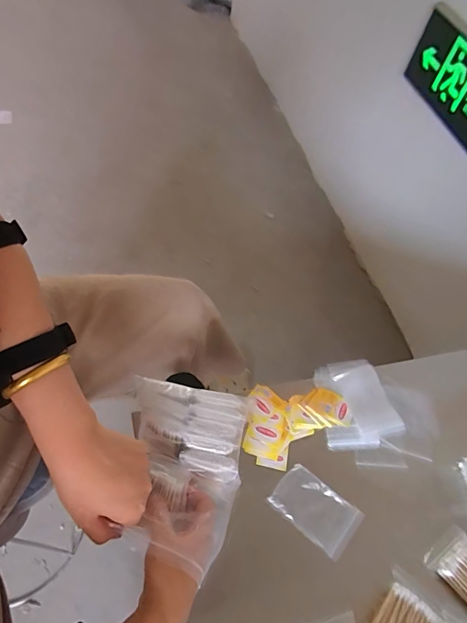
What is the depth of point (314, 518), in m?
0.48
